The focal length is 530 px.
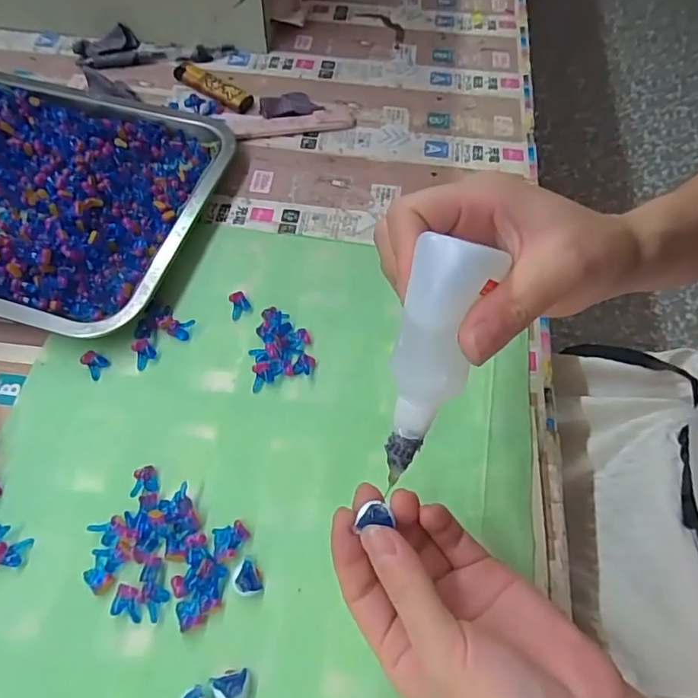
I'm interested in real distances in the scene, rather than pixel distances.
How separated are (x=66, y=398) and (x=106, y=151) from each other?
0.200m

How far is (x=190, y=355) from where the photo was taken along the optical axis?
0.334m

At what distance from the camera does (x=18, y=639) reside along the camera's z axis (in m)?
0.259

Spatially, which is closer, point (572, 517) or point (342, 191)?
point (572, 517)

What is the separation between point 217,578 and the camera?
27.0 cm

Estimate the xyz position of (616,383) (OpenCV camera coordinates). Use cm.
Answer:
(20.5, 2.6, 41.6)

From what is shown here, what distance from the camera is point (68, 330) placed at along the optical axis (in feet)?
1.048

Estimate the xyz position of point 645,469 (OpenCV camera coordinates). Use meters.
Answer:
(0.194, 0.078, 0.358)

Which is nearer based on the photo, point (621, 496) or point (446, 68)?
point (621, 496)

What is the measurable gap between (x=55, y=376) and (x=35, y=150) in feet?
0.650

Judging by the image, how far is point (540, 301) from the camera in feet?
0.611

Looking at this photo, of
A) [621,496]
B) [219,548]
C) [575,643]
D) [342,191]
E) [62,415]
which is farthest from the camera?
[342,191]

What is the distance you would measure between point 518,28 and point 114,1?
0.397 metres

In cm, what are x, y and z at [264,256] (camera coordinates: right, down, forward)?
(-6.1, -6.7, 37.6)

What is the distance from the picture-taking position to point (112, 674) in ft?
0.831

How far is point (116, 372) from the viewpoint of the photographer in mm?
325

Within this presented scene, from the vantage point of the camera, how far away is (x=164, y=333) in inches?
13.30

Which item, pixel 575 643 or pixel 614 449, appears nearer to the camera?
pixel 575 643

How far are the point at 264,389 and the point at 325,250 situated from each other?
0.116m

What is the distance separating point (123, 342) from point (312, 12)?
16.40 inches

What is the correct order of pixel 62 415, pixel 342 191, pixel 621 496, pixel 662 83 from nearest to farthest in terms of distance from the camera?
pixel 62 415, pixel 621 496, pixel 342 191, pixel 662 83

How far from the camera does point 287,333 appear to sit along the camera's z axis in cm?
33.9

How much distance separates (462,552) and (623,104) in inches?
71.47
